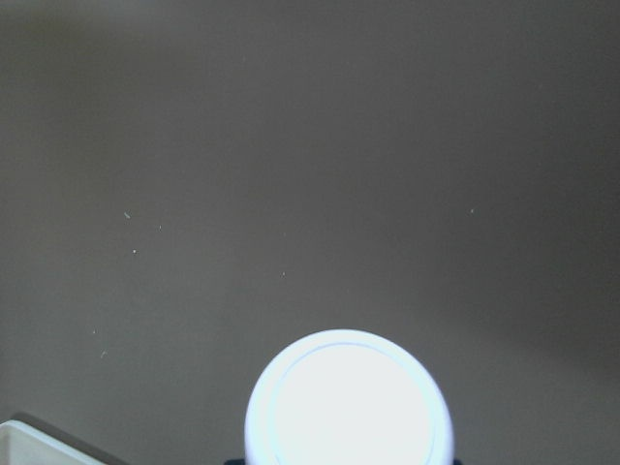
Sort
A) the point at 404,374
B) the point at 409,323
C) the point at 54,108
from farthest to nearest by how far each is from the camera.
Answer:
the point at 54,108
the point at 409,323
the point at 404,374

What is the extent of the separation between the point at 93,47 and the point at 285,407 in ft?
1.323

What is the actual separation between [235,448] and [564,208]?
0.386 m

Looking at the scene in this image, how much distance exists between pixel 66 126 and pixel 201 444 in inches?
13.91

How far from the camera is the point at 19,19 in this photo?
410 mm

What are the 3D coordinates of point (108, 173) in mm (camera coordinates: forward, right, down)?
(428, -192, -58)

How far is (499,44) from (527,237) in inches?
5.41

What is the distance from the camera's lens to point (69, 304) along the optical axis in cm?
49.0

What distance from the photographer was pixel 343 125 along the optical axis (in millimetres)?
349

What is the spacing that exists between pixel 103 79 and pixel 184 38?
0.091 m

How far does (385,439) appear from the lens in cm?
9.8

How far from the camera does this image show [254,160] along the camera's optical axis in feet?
1.244

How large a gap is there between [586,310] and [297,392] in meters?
0.310

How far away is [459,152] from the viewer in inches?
12.95

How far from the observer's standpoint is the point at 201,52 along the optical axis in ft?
1.204

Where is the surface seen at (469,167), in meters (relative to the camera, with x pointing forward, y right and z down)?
(0.330, 0.116, -0.050)

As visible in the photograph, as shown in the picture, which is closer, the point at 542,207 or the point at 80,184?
the point at 542,207

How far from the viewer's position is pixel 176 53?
374 mm

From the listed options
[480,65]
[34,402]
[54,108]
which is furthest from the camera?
[34,402]

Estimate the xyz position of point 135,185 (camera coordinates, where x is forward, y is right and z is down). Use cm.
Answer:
(42.2, -16.4, -4.7)

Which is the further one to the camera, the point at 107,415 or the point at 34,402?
the point at 34,402

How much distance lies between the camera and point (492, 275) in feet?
1.135
